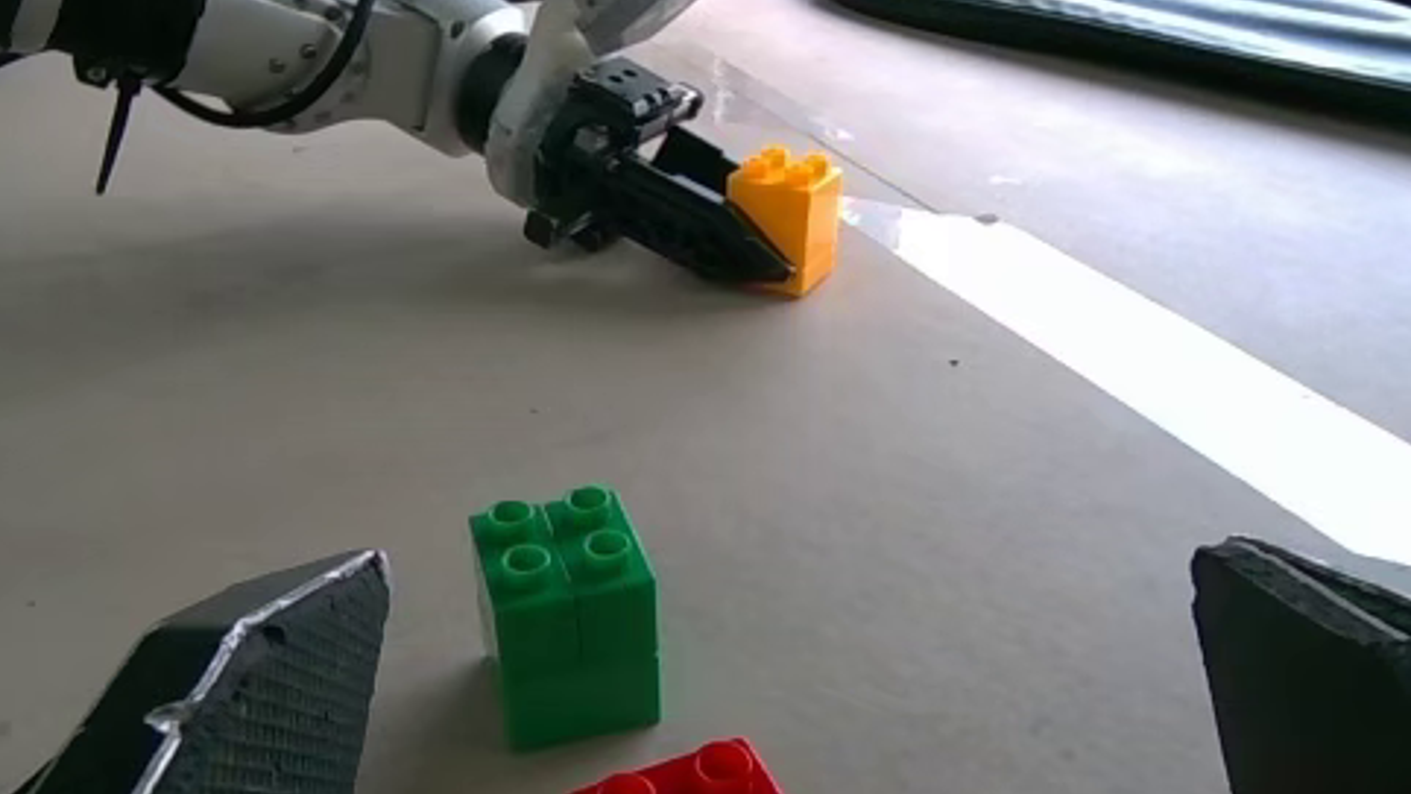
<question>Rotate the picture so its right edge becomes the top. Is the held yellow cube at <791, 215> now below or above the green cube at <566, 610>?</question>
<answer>above</answer>
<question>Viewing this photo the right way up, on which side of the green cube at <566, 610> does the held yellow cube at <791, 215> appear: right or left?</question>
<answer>right</answer>
